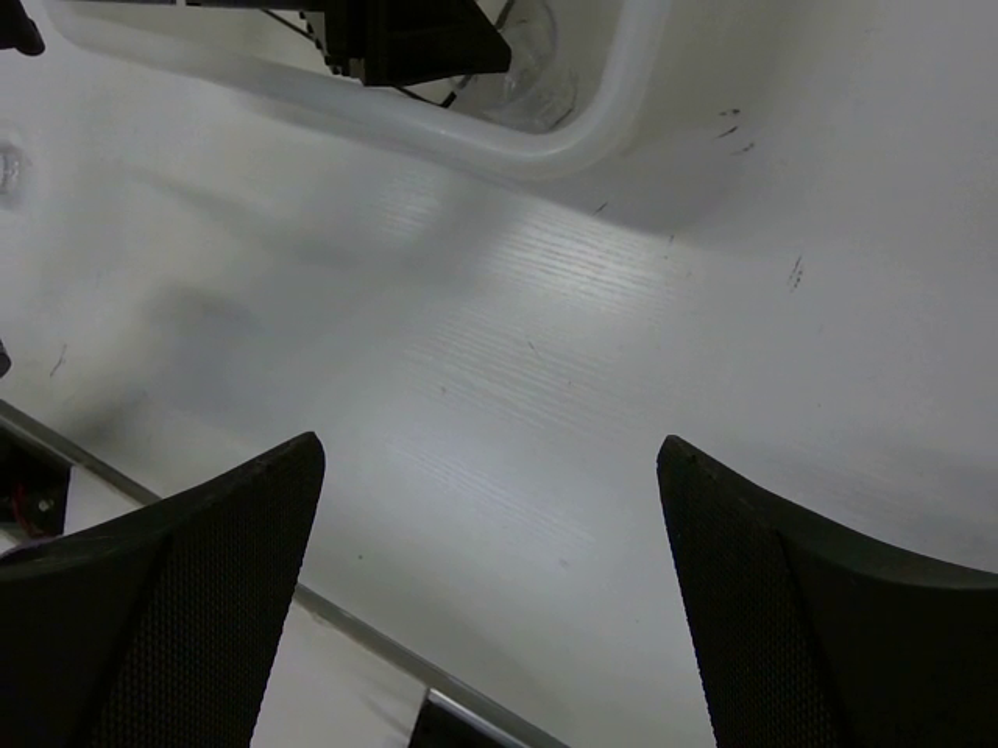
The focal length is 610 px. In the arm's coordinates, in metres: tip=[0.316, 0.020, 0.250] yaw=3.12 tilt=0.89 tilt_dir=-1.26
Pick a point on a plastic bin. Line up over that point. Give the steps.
Plastic bin: at (615, 66)
Going straight down, the gripper lands at: (654, 385)
Gap right in the image ≈ 0.006 m (measured in the arm's xy plane; from this camera angle, the point appears left of the landing spot)
Gap up in the image ≈ 0.133 m
Image right, in the arm's axes = (cos(yaw), sin(yaw)) = (cos(3.12), sin(3.12)) = (-1.000, 0.022)
Image up, in the arm's axes = (-sin(yaw), cos(yaw)) = (-0.022, -1.000)
Move = gap right · image right + gap up · image up = 0.006 · (-1.000, 0.022) + 0.133 · (-0.022, -1.000) = (-0.009, -0.133) m
Target = tip + move = (0.316, 0.020) + (-0.009, -0.133) = (0.307, -0.113) m
Distance to move = √((-0.009)² + (-0.133)²) = 0.133 m
Already lined up (within 0.02 m)? 0.133 ≥ 0.02, so no
